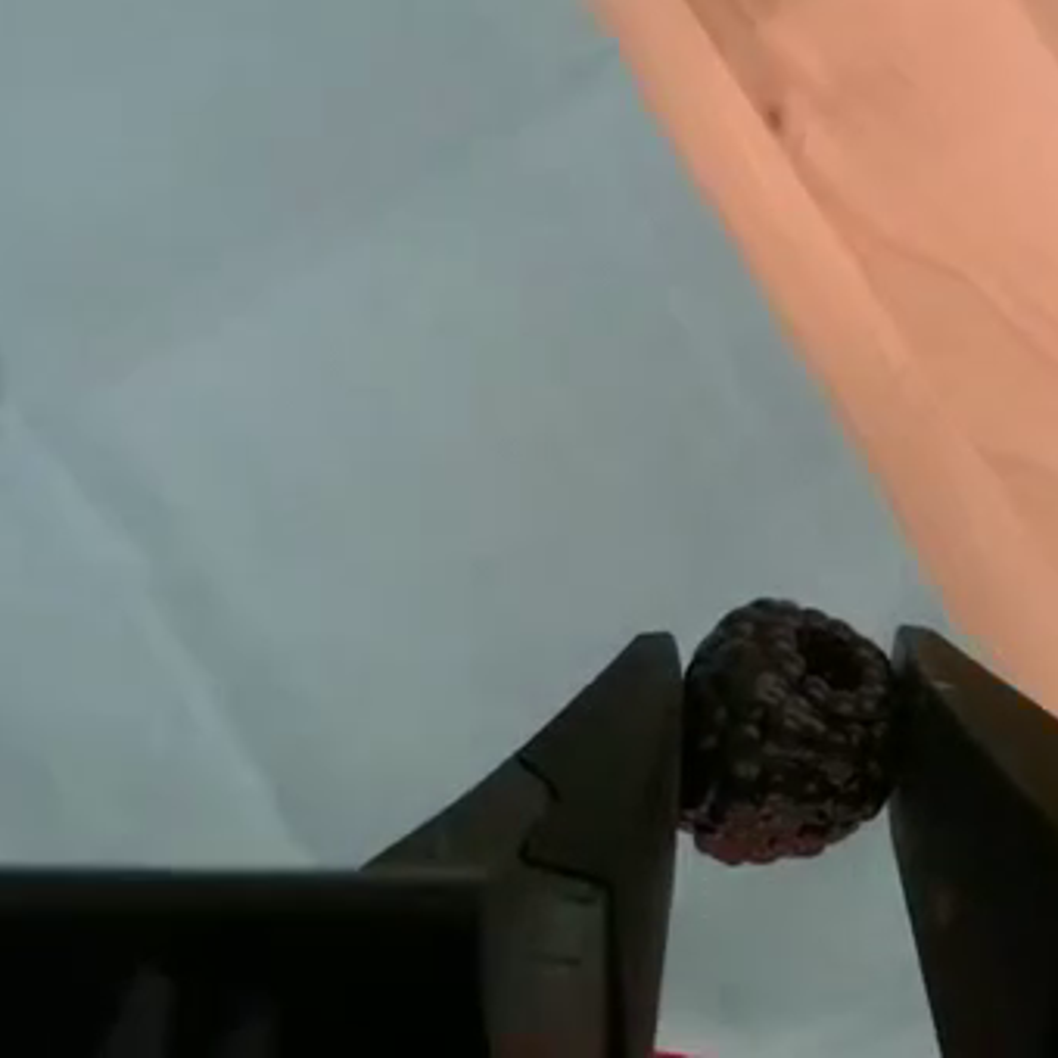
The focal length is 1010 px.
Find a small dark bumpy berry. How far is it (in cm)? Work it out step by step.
Pixel: (788, 686)
Edge pixels: (789, 853), (797, 607)
Apparent size = sqrt((797 - 789)^2 + (853 - 607)^2) = 246 px
True size: about 2.3 cm
Distance = focal length * true size / apparent size = 1010 * 2.3 / 246 = 9.4 cm
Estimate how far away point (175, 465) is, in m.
0.16
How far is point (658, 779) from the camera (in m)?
0.08
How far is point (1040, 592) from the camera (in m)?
0.16
